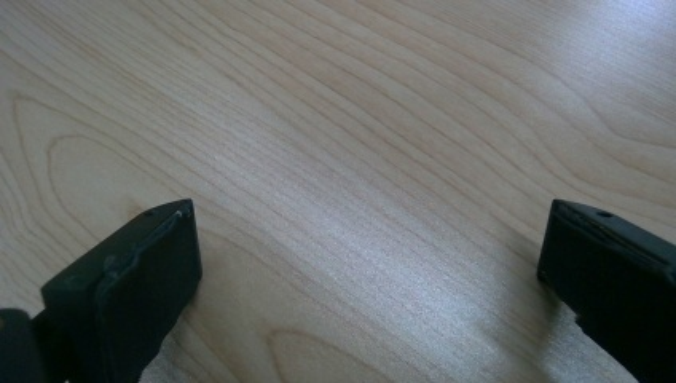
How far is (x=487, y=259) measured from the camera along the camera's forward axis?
0.099 metres

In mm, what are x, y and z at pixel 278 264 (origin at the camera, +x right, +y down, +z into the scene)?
(-17, 21, 99)

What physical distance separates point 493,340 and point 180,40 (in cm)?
15.3

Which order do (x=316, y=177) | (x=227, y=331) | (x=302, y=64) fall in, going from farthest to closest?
(x=302, y=64) > (x=316, y=177) > (x=227, y=331)

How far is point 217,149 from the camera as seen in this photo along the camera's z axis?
11.6 cm

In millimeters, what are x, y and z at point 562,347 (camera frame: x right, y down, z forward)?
(58, 40, 89)

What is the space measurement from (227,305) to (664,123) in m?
0.155

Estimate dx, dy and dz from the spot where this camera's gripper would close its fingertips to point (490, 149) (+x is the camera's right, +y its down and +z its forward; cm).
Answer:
(4.2, -2.1, 0.3)

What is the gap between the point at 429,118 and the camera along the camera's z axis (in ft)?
0.397

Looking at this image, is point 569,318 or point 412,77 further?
point 412,77

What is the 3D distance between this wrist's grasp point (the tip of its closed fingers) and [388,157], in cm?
1.9

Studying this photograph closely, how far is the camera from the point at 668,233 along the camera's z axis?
102mm

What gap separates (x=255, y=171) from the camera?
0.112 meters

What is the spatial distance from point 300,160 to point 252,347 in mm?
57

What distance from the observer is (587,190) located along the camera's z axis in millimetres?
108

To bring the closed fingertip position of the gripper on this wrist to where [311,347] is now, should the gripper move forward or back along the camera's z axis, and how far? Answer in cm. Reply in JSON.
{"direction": "back", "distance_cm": 2.3}

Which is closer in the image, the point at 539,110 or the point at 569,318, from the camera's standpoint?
the point at 569,318

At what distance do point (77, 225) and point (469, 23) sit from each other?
161 millimetres

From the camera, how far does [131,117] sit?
12.3cm

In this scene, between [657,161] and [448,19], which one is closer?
[657,161]

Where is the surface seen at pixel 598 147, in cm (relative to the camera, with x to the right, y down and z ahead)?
(8.8, -1.5, 11.5)

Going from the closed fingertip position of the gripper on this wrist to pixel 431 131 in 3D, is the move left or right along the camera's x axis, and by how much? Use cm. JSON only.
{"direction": "right", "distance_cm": 2.3}

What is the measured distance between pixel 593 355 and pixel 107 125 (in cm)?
16.4

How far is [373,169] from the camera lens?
112 mm

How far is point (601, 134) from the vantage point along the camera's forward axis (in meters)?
0.118

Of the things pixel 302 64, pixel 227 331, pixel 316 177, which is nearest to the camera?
pixel 227 331

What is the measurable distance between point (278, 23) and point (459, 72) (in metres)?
0.076
